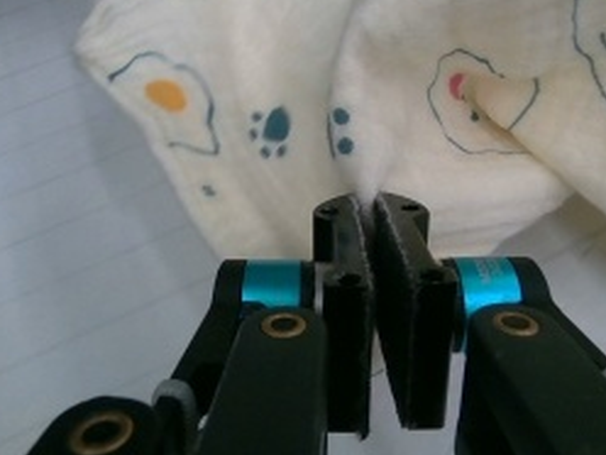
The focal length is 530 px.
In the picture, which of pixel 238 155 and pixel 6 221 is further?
pixel 6 221

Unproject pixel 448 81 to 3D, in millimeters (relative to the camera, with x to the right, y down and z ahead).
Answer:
(38, -38, 137)

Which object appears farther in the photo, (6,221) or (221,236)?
(6,221)

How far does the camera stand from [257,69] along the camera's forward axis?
0.149 m

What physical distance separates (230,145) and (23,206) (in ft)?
0.261

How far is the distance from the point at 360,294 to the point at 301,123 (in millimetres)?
74

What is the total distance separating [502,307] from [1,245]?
0.516 ft

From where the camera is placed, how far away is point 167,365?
0.146m

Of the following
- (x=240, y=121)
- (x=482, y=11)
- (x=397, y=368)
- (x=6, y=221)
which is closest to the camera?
(x=397, y=368)

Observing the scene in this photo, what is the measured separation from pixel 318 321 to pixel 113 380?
0.097 meters

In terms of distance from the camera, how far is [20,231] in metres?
0.172

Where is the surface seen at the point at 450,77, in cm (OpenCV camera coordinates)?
(3.8, -3.9, 13.6)

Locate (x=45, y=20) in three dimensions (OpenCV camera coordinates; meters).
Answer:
(-0.109, -0.087, 0.224)

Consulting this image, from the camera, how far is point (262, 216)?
0.149 m

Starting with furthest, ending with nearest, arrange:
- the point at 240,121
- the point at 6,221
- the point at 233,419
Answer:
1. the point at 6,221
2. the point at 240,121
3. the point at 233,419

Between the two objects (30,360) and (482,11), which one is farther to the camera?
(30,360)

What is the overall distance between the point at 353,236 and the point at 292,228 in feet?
0.181

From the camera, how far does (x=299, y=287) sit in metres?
0.083

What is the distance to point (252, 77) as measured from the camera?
14.9cm

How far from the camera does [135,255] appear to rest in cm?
16.4

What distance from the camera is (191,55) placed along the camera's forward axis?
0.494 ft

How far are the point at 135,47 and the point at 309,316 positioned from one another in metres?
0.110

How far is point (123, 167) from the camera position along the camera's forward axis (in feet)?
0.595
